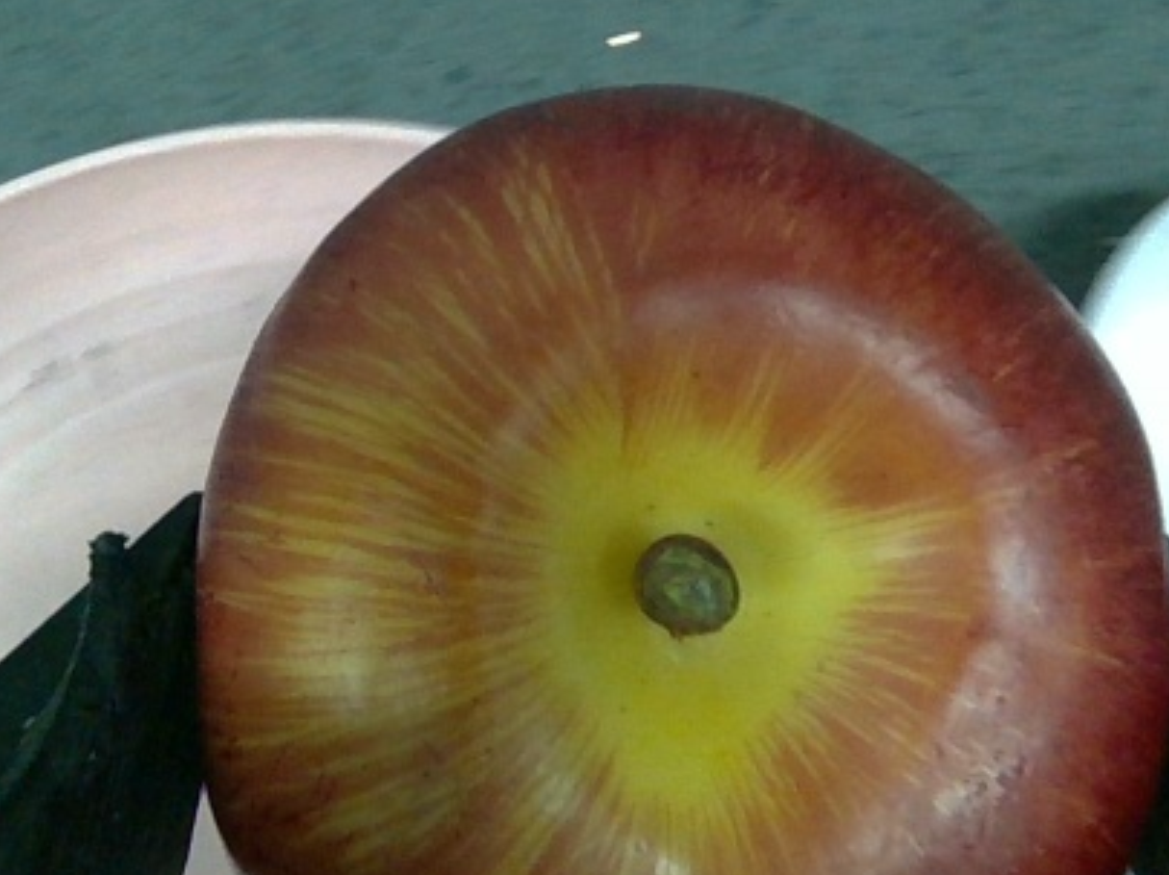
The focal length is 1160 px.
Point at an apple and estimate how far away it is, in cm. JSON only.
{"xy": [691, 610], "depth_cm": 7.0}
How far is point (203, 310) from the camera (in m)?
0.193
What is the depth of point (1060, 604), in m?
0.072
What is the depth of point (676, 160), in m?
0.080
